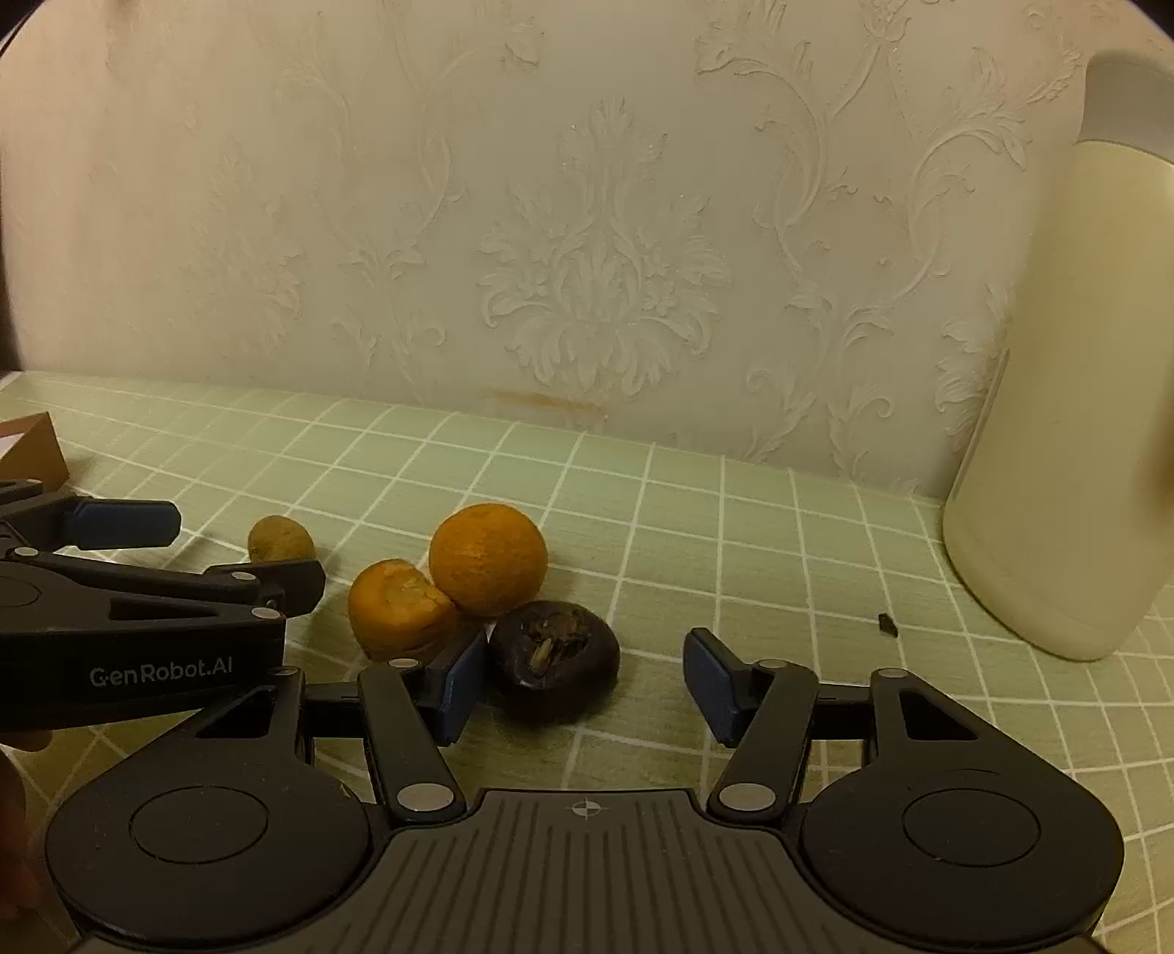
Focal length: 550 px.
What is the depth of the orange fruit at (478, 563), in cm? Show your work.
True span: about 3.8 cm
Opposite edges: (437, 584), (540, 533)
Span in pixels = sqrt((540 - 437)^2 + (584 - 533)^2) = 115 px
Distance from the camera = focal length * true span / span in pixels = 550 * 3.8 / 115 = 18.2 cm
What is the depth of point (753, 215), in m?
0.240
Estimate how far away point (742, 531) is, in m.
0.237
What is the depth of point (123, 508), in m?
0.141
